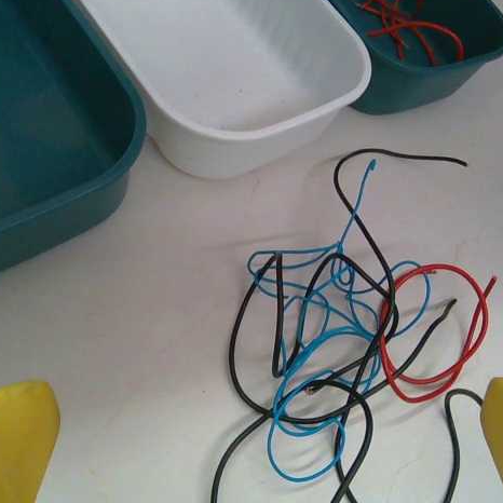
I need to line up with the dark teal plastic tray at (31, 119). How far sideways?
Close to 154 mm to the left.
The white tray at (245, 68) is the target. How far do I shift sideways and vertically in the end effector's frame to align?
Move the gripper 17 mm to the left and 51 mm up.
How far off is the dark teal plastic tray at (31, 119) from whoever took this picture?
I'd estimate 276 mm.
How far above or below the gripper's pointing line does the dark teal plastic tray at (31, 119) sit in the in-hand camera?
About 26 mm up.
